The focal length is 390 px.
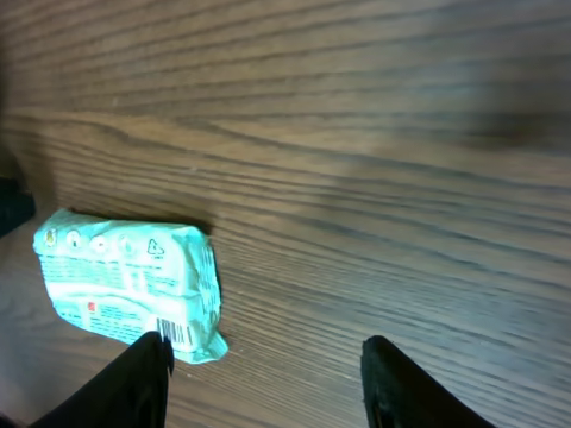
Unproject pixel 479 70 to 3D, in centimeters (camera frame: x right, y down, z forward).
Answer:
(6.0, -4.4, 12.0)

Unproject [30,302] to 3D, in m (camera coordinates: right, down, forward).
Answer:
(-0.211, 0.073, 0.311)

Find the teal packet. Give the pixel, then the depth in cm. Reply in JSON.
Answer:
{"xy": [130, 285], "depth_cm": 21.0}

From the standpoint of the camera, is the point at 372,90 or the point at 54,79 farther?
the point at 54,79

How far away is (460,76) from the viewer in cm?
12.2

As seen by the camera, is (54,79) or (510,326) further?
(54,79)

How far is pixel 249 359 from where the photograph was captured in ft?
0.696

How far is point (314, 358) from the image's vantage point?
19.1 centimetres

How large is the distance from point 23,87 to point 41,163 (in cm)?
4.6

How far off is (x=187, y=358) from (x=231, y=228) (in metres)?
0.082

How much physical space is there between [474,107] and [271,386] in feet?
0.558

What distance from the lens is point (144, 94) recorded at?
182mm

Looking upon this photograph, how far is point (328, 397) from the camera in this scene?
19.5cm

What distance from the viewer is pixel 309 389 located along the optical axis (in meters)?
0.199

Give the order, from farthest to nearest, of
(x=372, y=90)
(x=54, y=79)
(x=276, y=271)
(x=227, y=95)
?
(x=54, y=79) > (x=276, y=271) > (x=227, y=95) > (x=372, y=90)

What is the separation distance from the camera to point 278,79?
0.149m

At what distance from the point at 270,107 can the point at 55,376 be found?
1.078 feet

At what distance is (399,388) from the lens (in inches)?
2.75
